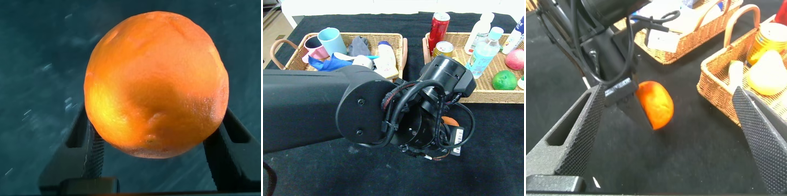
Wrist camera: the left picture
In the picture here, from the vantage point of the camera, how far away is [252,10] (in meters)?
0.208

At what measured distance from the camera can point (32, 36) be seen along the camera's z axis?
4.84 inches

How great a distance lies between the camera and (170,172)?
239mm

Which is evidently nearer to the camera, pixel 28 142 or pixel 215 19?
pixel 28 142

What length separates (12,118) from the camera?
13.4 centimetres

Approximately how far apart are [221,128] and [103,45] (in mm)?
62

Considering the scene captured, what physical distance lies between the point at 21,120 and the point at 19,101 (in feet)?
0.048

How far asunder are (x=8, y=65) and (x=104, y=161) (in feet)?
0.402

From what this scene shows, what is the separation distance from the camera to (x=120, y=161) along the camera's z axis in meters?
0.193

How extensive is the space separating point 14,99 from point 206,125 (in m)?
0.131

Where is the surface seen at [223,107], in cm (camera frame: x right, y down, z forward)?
(3.8, 0.4, 7.1)

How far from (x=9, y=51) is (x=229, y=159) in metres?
0.143

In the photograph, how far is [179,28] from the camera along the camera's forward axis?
0.065 meters

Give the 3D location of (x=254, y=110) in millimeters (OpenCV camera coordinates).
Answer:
(206, 21, 283)

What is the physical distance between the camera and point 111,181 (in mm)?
61

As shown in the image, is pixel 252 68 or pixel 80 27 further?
pixel 252 68

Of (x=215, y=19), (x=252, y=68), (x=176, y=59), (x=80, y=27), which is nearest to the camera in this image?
(x=176, y=59)

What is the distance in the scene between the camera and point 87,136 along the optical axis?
0.257 ft

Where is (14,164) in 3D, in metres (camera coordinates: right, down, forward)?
(-0.095, 0.054, 0.145)

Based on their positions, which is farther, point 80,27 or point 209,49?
point 80,27

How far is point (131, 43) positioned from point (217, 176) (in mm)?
68

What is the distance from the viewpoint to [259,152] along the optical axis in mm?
65

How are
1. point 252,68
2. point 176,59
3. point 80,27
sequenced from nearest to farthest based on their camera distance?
1. point 176,59
2. point 80,27
3. point 252,68
